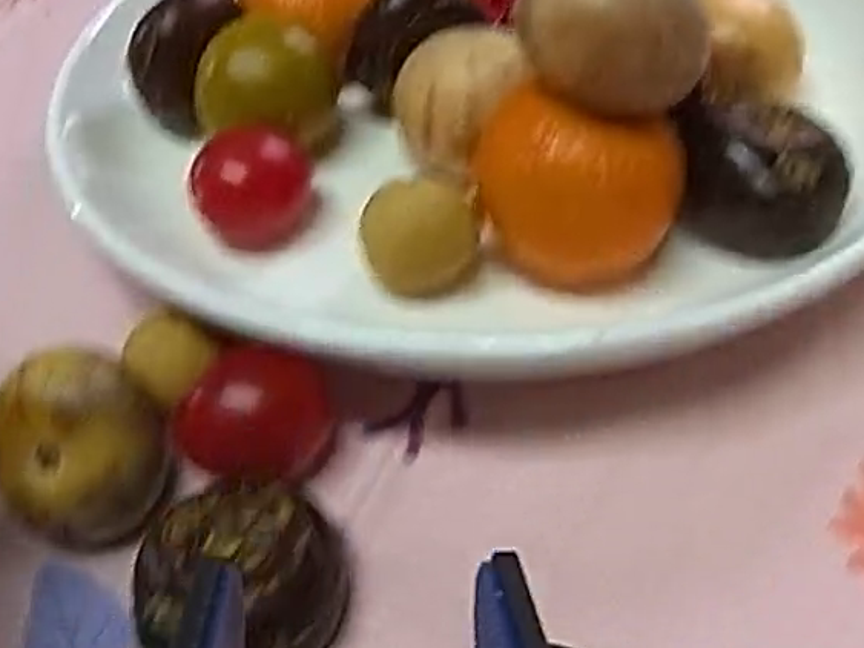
Operator: So that the arms' paths don't cross, which object should the right-hand arm in the image handle, the red tomato at (261, 413) or the small yellow fruit at (456, 74)? Return JSON.
Robot: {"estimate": "the small yellow fruit"}
Operator: With the origin at the small yellow fruit at (456, 74) and x increasing to the right in the image, is the red tomato at (261, 413)'s x coordinate negative or positive? Return JSON.
Robot: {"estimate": "negative"}
